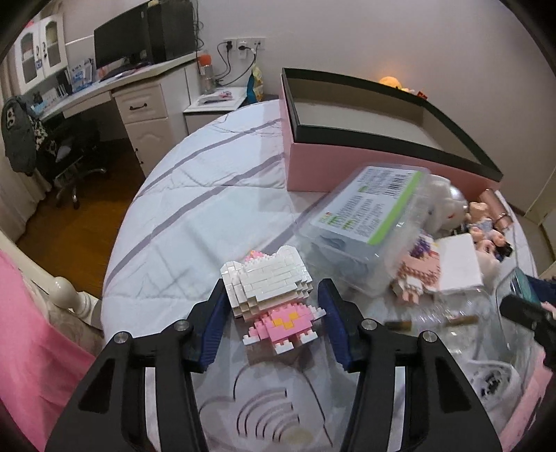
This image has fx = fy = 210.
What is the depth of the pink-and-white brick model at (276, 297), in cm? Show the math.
Real size ≈ 4.2 cm
Opposite edges: (234, 315), (312, 283)
Size in pixels = sqrt((312 - 234)^2 + (315 - 283)^2) = 84 px
Distance from the camera = focal length * real size / size in pixels = 210 * 4.2 / 84 = 10.5 cm
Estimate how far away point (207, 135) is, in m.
0.231
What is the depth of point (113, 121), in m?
1.338
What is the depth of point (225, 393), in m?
0.084
